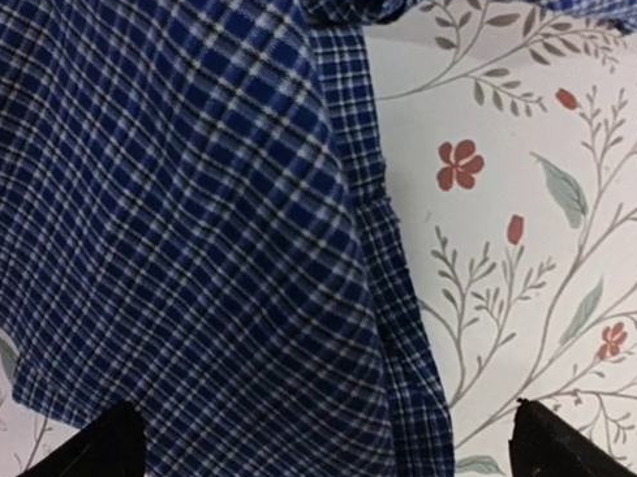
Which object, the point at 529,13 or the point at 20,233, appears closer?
the point at 20,233

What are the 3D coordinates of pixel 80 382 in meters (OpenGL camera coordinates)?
(-0.066, -0.041, -0.108)

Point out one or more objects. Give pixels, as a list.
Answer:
- checked fabric (150, 160)

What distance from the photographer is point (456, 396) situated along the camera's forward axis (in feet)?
0.473

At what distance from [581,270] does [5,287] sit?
0.188 metres

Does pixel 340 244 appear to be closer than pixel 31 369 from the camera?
Yes

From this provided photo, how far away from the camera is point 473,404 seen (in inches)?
5.71

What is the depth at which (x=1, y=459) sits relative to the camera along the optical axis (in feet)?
0.468

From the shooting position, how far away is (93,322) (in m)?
0.103

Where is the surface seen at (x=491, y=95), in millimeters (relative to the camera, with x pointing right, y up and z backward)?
(56, 45, -130)

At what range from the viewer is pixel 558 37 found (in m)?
0.128

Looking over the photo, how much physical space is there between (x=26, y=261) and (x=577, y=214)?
17.5 cm

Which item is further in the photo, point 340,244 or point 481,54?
point 481,54

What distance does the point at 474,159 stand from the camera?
0.437 ft

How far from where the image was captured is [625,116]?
0.133 m

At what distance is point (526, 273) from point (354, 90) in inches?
3.27

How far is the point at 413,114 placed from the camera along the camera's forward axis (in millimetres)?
130

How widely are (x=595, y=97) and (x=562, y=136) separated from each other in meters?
0.022
